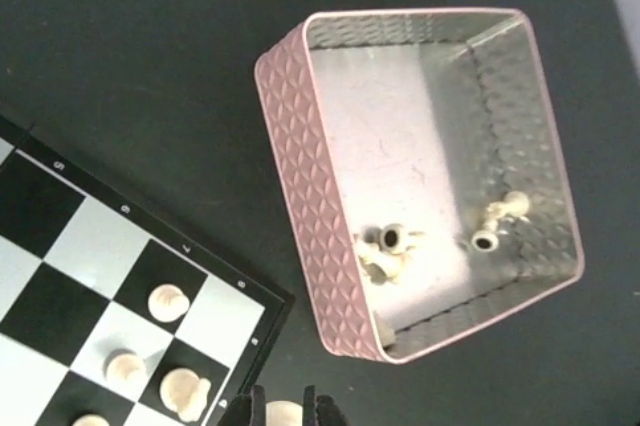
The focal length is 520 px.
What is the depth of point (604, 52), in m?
0.446
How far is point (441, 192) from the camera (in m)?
0.332
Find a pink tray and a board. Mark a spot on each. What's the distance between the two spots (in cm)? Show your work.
Pink tray: at (294, 175), depth ≈ 26.5 cm
Board: at (31, 205), depth ≈ 20.5 cm
Offset in the image plane ≈ 10.8 cm
Depth offset = 26.5 - 20.5 = 6.0 cm
Straight-line distance = √(offset in the image plane² + depth offset²) = √(10.8² + 6.0²) = 12.4 cm
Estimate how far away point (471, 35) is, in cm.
34.0
